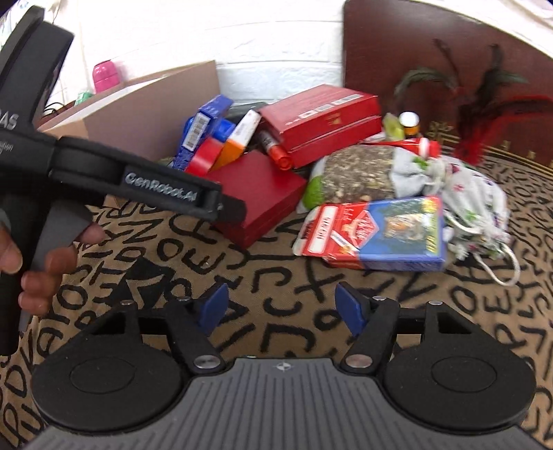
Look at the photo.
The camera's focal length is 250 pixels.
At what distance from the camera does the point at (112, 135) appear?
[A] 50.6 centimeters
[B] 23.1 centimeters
[B] 23.1 centimeters
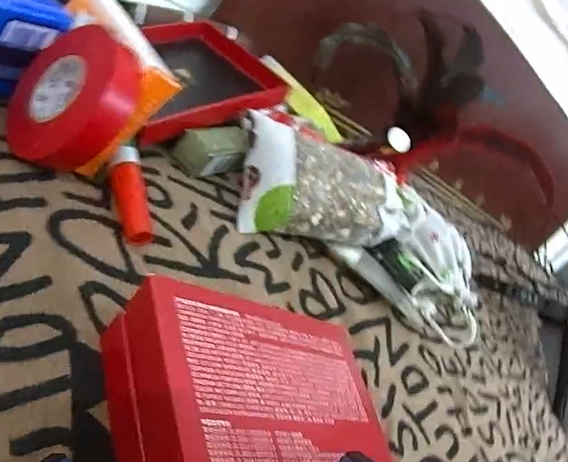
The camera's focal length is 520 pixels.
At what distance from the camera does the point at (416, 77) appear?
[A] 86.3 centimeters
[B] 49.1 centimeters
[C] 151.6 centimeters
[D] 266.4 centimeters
[B] 49.1 centimeters
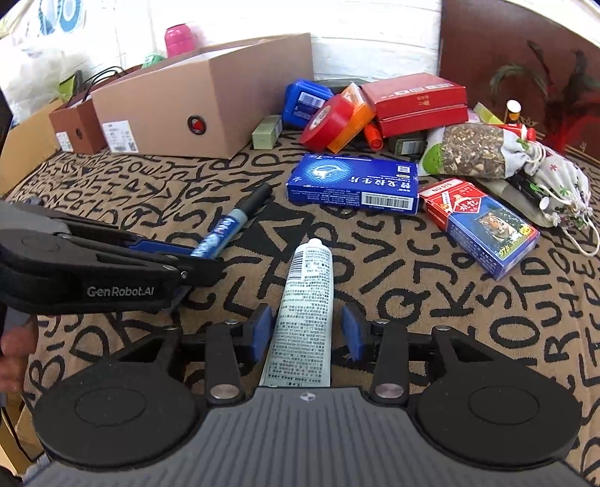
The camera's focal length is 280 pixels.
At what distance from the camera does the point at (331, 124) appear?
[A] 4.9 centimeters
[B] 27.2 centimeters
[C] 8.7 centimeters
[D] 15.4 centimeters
[B] 27.2 centimeters
